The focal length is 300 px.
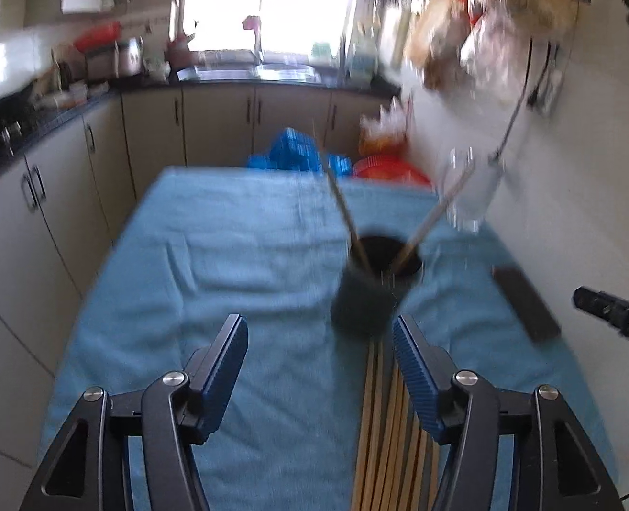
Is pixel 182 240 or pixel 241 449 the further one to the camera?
pixel 182 240

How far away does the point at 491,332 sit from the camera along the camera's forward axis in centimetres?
35.0

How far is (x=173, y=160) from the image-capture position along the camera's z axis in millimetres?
1396

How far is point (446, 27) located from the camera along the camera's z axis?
67.5cm

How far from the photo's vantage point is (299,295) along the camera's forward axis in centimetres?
36.3

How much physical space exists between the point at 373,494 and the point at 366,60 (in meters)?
1.919

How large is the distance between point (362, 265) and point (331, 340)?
9.2 cm

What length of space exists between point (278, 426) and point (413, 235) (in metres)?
0.385

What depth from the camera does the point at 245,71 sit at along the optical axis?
1.342 m

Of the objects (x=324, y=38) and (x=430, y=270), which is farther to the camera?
(x=324, y=38)

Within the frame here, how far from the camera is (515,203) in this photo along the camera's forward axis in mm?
617

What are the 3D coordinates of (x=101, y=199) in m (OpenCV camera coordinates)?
(-1.016, -0.254, 1.110)

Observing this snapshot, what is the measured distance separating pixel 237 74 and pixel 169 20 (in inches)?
30.20

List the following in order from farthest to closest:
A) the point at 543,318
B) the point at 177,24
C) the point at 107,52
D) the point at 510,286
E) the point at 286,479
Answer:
the point at 177,24 → the point at 107,52 → the point at 510,286 → the point at 543,318 → the point at 286,479

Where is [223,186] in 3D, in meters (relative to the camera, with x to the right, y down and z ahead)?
(-0.172, -0.129, 0.528)

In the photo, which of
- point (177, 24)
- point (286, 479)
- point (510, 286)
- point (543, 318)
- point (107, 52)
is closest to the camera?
point (286, 479)

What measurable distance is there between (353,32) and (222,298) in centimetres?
179.8

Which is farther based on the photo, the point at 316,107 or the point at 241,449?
the point at 316,107

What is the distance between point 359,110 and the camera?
132.7cm

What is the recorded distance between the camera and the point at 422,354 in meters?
0.088

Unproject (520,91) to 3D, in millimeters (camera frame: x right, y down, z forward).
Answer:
(515, -405, 516)

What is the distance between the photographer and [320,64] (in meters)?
1.615

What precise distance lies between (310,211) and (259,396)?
331 mm
